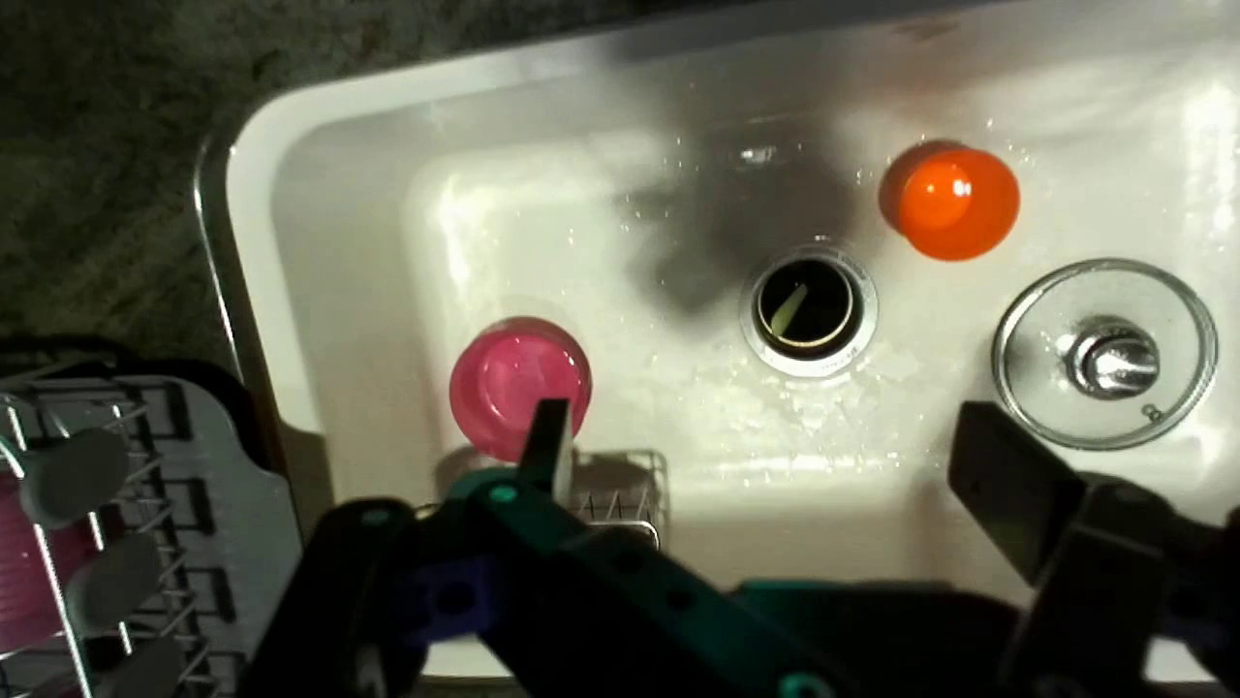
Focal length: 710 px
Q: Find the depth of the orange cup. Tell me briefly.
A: Roughly 47.8 cm.
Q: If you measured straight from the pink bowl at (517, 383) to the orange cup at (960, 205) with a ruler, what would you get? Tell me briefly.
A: 38.5 cm or so.
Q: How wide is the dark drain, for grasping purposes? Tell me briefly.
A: Best guess: 10.7 cm.
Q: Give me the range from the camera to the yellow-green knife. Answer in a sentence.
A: That's 60.6 cm.
